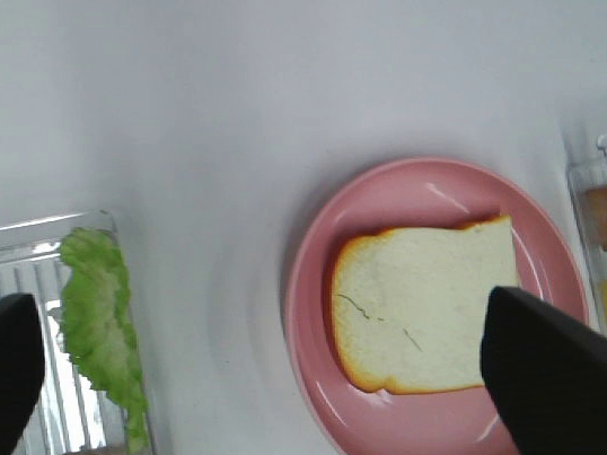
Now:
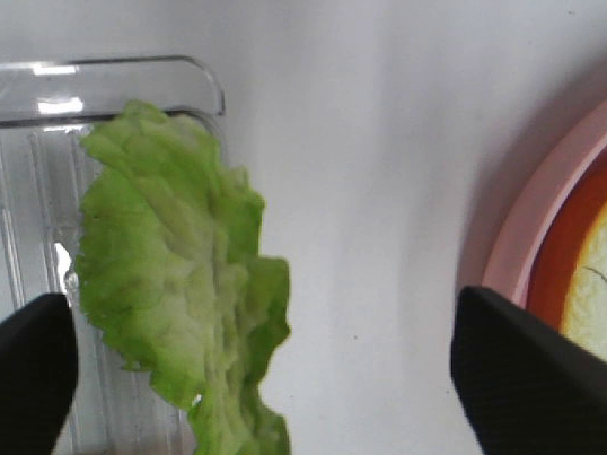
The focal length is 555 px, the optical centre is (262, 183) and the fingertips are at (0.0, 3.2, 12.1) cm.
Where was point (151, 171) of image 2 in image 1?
[85, 257]
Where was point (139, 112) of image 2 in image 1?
[76, 230]
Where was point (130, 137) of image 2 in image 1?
[75, 242]
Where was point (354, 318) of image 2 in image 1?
[225, 350]
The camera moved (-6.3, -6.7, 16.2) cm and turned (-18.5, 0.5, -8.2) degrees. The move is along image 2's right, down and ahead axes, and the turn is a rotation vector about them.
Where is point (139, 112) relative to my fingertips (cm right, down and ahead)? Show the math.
Same point in image 1: (76, 230)
Lens distortion: small
Corrected for the turn = (76, 230) rotated by (18.5, -0.5, 8.2) degrees = (72, 20)
Shift in y = 20 - 112 = -92 px
Pixels from centre = 20 - 183 = -163 px
Depth = (focal length * move down - pixels from centre * move ahead) / shift = (555 * (-6.7) - (-163) * 16.2) / (-92) = (-3718.5 - (-2640.6)) / (-92) = -1077.9 / (-92) = 11.7 cm
Right of the camera = (x - centre x) * depth / focal length = (139 - 262) * 11.7 / 555 = -2.6 cm
Down from the camera = (y - centre y) * depth / focal length = (112 - 183) * 11.7 / 555 = -1.5 cm
From the fingertips = (right, down, depth) - fingertips = (-2.6, -1.5, 11.7) - (0.0, 3.2, 12.1) = (-2.6, -4.7, -0.4) cm
Between the fingers? no
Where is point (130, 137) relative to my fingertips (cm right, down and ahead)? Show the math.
Same point in image 1: (75, 242)
Lens distortion: small
Corrected for the turn = (75, 242) rotated by (18.5, -0.5, 8.2) degrees = (71, 32)
Shift in y = 32 - 137 = -105 px
Pixels from centre = 32 - 183 = -151 px
Depth = (focal length * move down - pixels from centre * move ahead) / shift = (555 * (-6.7) - (-151) * 16.2) / (-105) = (-3718.5 - (-2446.2)) / (-105) = -1272.3 / (-105) = 12.1 cm
Right of the camera = (x - centre x) * depth / focal length = (130 - 262) * 12.1 / 555 = -2.9 cm
Down from the camera = (y - centre y) * depth / focal length = (137 - 183) * 12.1 / 555 = -1.0 cm
From the fingertips = (right, down, depth) - fingertips = (-2.9, -1.0, 12.1) - (0.0, 3.2, 12.1) = (-2.9, -4.2, 0.0) cm
Between the fingers? no
